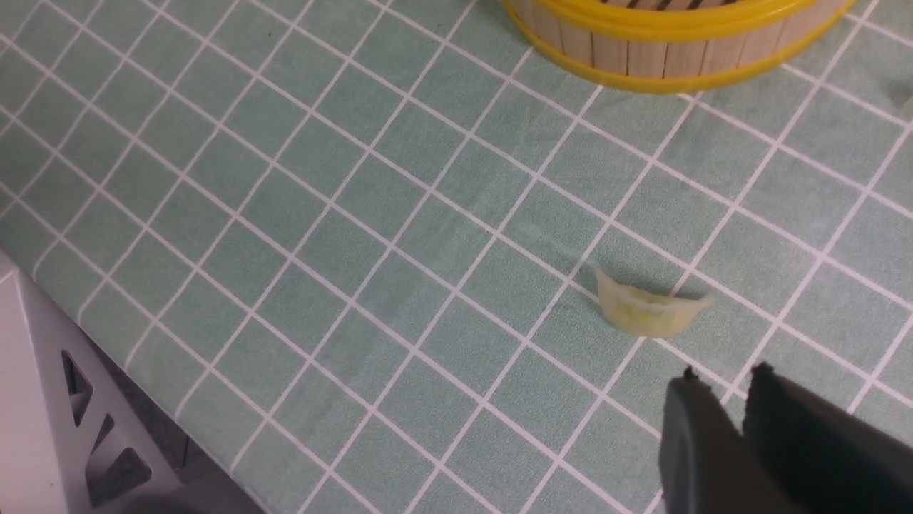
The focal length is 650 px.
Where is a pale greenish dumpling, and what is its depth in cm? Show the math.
Position in the image: (645, 310)
Edge pixels: (585, 293), (692, 321)
Span in the image = sqrt((692 - 585)^2 + (321 - 293)^2) = 111 px
Real span ≈ 5.6 cm
Distance = focal length * real span / span in the image = 650 * 5.6 / 111 = 32.8 cm
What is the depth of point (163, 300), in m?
0.402
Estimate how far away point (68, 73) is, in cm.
45.7
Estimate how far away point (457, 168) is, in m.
0.375
